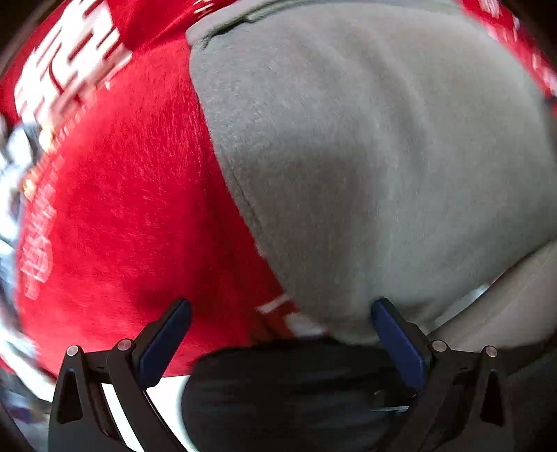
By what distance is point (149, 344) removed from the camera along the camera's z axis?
6.6cm

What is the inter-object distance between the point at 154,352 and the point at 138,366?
12 millimetres

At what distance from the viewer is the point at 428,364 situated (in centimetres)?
6.2

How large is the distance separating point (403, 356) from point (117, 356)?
0.12m

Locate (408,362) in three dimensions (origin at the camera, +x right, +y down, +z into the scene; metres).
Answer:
(0.058, 0.058, 0.073)

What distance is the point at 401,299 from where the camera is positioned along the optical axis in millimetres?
121

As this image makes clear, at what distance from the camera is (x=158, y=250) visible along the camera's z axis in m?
0.12

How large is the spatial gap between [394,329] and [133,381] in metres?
0.12

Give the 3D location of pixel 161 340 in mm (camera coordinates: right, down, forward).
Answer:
(-50, 44, 73)

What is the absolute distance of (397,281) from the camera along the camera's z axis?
0.12 meters

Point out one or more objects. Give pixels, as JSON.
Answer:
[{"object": "black blurred mass", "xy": [296, 389]}, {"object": "grey garment", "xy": [366, 156]}, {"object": "red cloth", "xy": [122, 209]}]

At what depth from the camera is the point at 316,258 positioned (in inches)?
4.89

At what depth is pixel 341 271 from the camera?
12.4cm
